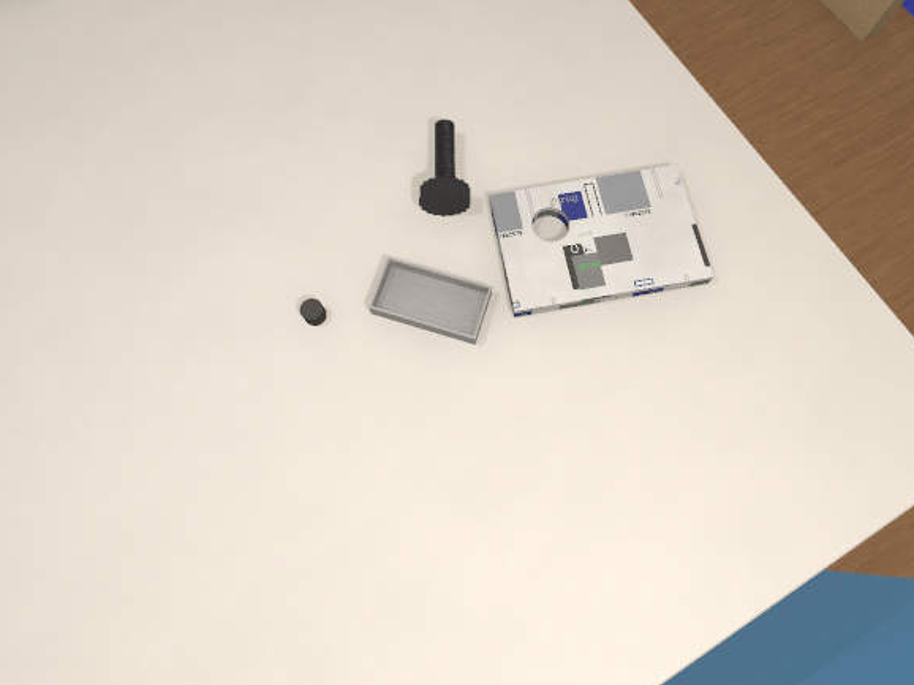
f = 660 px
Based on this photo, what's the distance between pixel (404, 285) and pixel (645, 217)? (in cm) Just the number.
23.6

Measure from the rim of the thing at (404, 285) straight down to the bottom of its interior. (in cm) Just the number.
1.6

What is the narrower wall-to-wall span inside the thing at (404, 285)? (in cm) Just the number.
4.7

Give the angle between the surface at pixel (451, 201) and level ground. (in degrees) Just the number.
89

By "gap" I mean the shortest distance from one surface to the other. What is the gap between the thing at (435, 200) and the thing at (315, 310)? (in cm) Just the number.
12.8

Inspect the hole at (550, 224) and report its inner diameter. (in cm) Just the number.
3.6

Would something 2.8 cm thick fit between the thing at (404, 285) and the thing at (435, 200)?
yes

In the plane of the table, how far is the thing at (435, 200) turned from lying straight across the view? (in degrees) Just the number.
89

